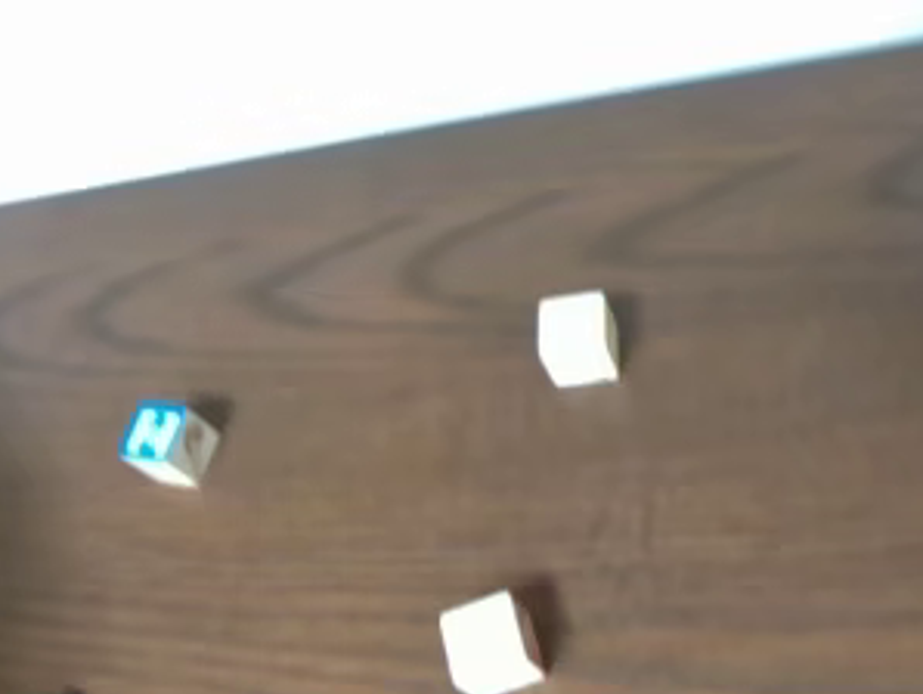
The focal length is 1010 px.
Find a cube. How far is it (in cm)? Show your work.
Location: (490, 630)
Opposite edges: (473, 601), (505, 691)
Size in pixels = sqrt((505 - 473)^2 + (691 - 601)^2) = 96 px
True size ≈ 3.9 cm
Depth = focal length * true size / size in pixels = 1010 * 3.9 / 96 = 41.0 cm
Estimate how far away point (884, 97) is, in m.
0.502
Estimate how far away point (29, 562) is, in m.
0.513
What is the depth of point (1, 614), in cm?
50.3
